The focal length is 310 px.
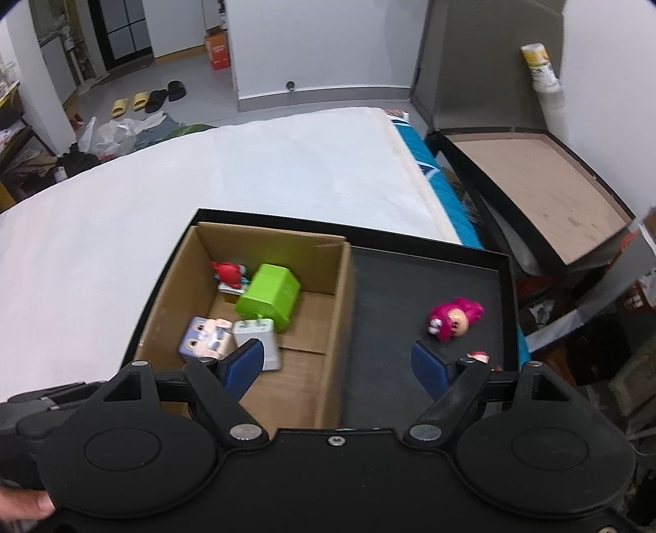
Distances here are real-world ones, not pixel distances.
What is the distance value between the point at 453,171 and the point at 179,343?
57.3 centimetres

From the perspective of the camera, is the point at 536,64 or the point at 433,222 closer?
the point at 433,222

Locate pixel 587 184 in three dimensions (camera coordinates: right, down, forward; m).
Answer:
(0.618, -0.212, 0.542)

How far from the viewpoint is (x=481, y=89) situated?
570 millimetres

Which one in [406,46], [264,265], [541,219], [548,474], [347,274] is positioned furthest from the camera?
[406,46]

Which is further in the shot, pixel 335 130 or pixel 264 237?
pixel 335 130

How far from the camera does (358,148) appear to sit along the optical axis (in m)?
0.485

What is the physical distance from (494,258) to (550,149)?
0.536 meters

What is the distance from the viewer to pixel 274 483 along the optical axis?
0.043m

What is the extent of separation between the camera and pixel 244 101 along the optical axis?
4.356 ft

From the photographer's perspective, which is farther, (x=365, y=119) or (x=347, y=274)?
(x=365, y=119)

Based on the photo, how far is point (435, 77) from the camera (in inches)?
46.99

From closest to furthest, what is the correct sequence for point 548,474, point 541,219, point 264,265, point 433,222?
1. point 548,474
2. point 264,265
3. point 433,222
4. point 541,219

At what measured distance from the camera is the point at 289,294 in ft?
0.981

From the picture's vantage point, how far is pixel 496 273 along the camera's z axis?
36.2 cm

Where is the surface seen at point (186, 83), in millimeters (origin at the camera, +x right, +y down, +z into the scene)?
(-991, -1235, 1567)

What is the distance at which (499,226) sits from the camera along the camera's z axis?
0.444 meters

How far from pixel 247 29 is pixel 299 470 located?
1.522 meters

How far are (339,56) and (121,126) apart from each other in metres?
1.060

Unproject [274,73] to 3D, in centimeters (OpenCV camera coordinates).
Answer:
(-30.5, -96.2, 124.5)

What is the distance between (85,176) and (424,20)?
5.019 feet

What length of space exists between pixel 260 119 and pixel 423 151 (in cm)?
111.7

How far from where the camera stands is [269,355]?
0.915 ft
